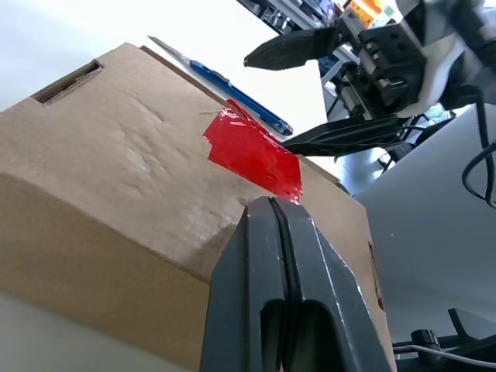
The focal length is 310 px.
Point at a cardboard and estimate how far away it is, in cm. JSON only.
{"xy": [121, 215], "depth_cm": 8.3}
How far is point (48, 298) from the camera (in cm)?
10.3
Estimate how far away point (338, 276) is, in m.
0.06
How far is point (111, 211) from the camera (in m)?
0.08
